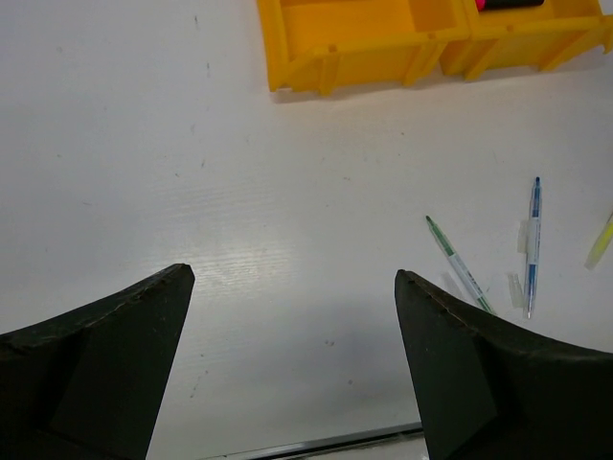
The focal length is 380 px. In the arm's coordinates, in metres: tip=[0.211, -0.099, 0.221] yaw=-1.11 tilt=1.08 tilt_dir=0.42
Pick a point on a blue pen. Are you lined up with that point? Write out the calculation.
Blue pen: at (533, 246)
Going straight down, the gripper lands at: (282, 293)
Offset right in the image ~ 0.249 m
Offset up in the image ~ 0.048 m
Image right, in the arm's axes = (cos(yaw), sin(yaw)) = (cos(-1.11), sin(-1.11)) = (0.445, -0.896)
Image up, in the arm's axes = (-sin(yaw), cos(yaw)) = (0.896, 0.445)
Move = offset right * image right + offset up * image up = 0.249 * (0.445, -0.896) + 0.048 * (0.896, 0.445) = (0.154, -0.202) m
Target = tip + move = (0.211, -0.099) + (0.154, -0.202) = (0.365, -0.301) m
Distance to move = sqrt(0.154**2 + (-0.202)**2) = 0.254 m
Lined up (within 0.02 m)? 0.254 >= 0.02, so no
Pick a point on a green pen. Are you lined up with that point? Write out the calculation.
Green pen: at (454, 259)
Going straight down, the gripper lands at: (282, 293)
Offset right in the image ~ 0.167 m
Offset up in the image ~ 0.034 m
Image right, in the arm's axes = (cos(yaw), sin(yaw)) = (cos(-1.11), sin(-1.11)) = (0.445, -0.896)
Image up, in the arm's axes = (-sin(yaw), cos(yaw)) = (0.896, 0.445)
Move = offset right * image right + offset up * image up = 0.167 * (0.445, -0.896) + 0.034 * (0.896, 0.445) = (0.105, -0.135) m
Target = tip + move = (0.211, -0.099) + (0.105, -0.135) = (0.316, -0.234) m
Distance to move = sqrt(0.105**2 + (-0.135)**2) = 0.171 m
Lined up (within 0.02 m)? 0.171 >= 0.02, so no
